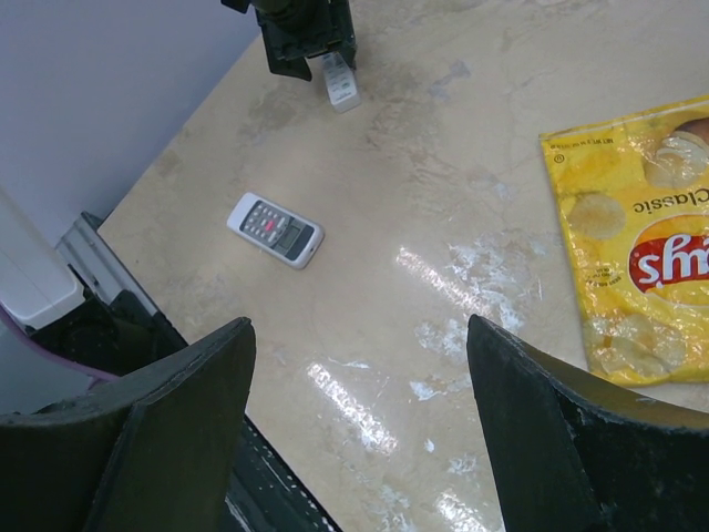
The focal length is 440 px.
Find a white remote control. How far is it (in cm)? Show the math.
Location: (269, 226)
Endpoints: (263, 249), (286, 209)
Size in pixels = √((286 - 263)² + (249 - 209)²) = 46 px
Actual size ≈ 5.4 cm
Depth = focal length × actual size / size in pixels = 440 × 5.4 / 46 = 51.7 cm
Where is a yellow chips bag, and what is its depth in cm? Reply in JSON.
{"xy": [628, 176], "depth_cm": 38.4}
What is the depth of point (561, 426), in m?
0.08
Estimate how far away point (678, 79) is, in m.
0.41
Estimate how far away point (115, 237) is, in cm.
64.3
